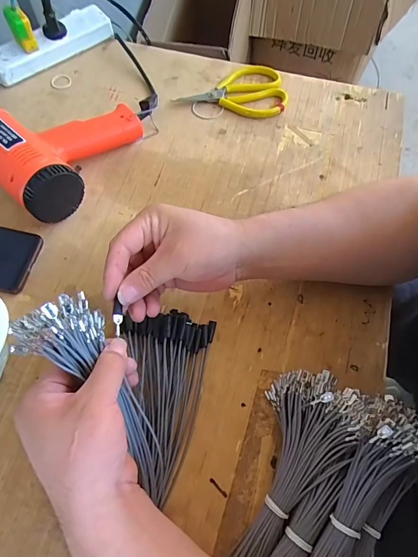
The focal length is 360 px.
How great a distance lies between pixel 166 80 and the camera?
1.838 ft

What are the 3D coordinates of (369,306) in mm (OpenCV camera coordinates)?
(187, 33, 410)

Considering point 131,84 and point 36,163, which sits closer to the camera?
point 36,163

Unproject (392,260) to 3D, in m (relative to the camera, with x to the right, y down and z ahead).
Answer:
(0.197, -0.019, 0.380)

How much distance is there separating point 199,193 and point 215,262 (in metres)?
0.18

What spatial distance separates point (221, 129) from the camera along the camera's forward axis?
1.705 ft

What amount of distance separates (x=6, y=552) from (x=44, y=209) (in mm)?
339

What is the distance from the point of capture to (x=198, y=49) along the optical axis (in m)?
0.98

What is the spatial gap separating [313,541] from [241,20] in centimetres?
139.8

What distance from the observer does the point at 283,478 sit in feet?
1.01

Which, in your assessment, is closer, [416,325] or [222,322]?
[222,322]

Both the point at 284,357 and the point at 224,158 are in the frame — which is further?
the point at 224,158

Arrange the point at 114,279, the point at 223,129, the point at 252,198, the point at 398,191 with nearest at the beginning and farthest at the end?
the point at 114,279
the point at 398,191
the point at 252,198
the point at 223,129

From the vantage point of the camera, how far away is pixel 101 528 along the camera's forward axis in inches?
8.66

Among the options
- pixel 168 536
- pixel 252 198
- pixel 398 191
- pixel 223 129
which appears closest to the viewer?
pixel 168 536

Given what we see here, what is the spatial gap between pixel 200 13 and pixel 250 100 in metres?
0.93

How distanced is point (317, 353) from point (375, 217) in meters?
0.15

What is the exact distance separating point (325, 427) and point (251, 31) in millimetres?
1318

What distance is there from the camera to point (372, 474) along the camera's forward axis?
0.28 meters

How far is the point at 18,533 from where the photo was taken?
12.39 inches

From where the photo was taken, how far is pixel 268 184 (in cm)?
48.1

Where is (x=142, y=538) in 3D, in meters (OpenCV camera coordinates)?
(-0.044, 0.174, 0.231)

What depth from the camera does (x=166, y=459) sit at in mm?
328
